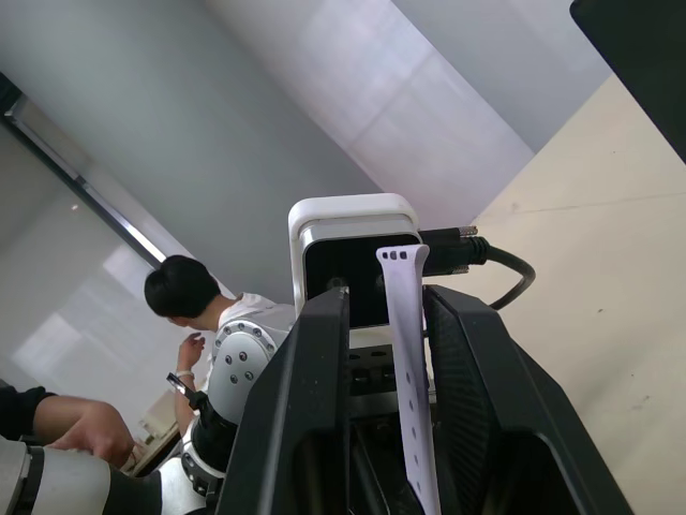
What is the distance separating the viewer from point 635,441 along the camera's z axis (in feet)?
0.725

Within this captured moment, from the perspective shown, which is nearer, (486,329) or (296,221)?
(486,329)

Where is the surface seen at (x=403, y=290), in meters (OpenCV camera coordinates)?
(0.014, 0.008, 0.096)

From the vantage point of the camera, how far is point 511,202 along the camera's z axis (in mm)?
667

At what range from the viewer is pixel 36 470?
0.238 meters

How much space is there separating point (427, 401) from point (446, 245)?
8.2 cm

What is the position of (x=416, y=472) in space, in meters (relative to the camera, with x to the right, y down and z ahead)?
(0.017, 0.051, 0.098)

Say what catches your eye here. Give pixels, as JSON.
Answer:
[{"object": "person", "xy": [194, 306]}]

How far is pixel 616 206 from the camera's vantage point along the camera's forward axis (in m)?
0.412

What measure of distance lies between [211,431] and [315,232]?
192mm

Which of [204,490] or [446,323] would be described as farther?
[204,490]

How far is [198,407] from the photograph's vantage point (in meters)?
0.284

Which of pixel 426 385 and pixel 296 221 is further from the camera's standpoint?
pixel 296 221

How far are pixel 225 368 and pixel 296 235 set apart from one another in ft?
0.460

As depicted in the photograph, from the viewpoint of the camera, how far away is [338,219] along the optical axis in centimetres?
15.3

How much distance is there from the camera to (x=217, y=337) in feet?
0.865

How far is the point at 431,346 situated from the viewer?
0.094 meters

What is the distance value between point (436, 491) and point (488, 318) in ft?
0.160
